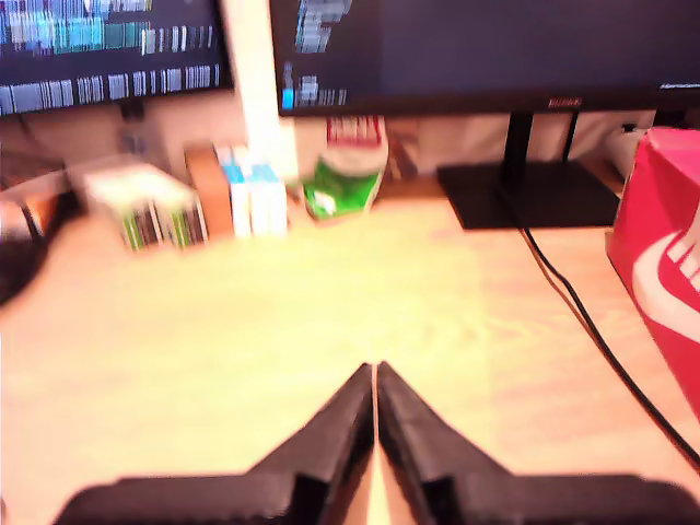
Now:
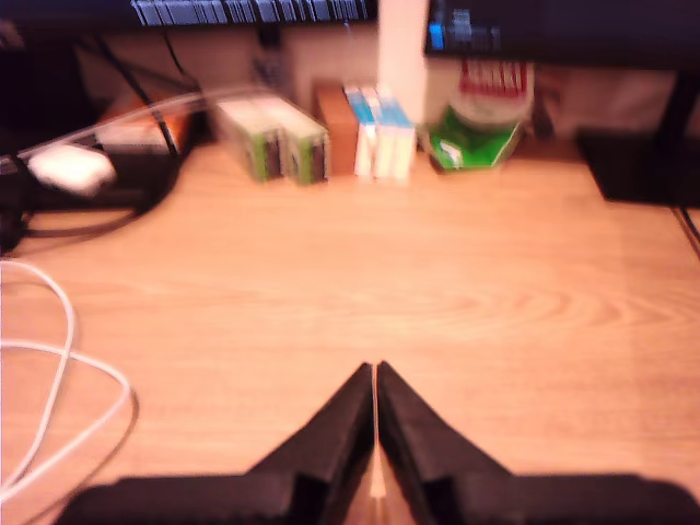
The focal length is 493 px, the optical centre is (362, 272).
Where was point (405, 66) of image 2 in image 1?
[272, 124]
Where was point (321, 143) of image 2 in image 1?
[193, 207]
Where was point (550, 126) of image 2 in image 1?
[414, 166]
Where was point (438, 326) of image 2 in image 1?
[316, 374]
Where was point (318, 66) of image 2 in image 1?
[187, 132]
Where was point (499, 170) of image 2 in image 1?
[370, 212]
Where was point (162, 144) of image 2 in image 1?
[24, 227]
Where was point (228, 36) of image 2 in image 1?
[89, 112]
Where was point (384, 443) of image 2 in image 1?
on the gripper
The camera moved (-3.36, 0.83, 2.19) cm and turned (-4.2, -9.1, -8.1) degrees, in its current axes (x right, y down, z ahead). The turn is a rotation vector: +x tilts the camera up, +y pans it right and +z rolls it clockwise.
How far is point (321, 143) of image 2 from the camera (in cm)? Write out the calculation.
In image 1: (193, 207)
Lens distortion: small
Corrected for the turn = (193, 207) rotated by (4.2, 9.1, 8.1) degrees = (288, 156)
Disparity in x = 288 - 321 = -33 px
Pixels from centre = 288 - 362 = -74 px
Depth = (focal length * move right - pixels from centre * move ahead) / disparity = (493 * (-3.36) - (-74) * 2.19) / (-33) = (-1656.48 - (-162.06)) / (-33) = -1494.42 / (-33) = 45.3 cm
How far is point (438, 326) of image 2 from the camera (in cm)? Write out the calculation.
In image 1: (316, 374)
Lens distortion: small
Corrected for the turn = (316, 374) rotated by (4.2, 9.1, 8.1) degrees = (383, 335)
Disparity in x = 383 - 438 = -55 px
Pixels from centre = 383 - 362 = 21 px
Depth = (focal length * move right - pixels from centre * move ahead) / disparity = (493 * (-3.36) - 21 * 2.19) / (-55) = (-1656.48 - 45.99) / (-55) = -1702.47 / (-55) = 31.0 cm
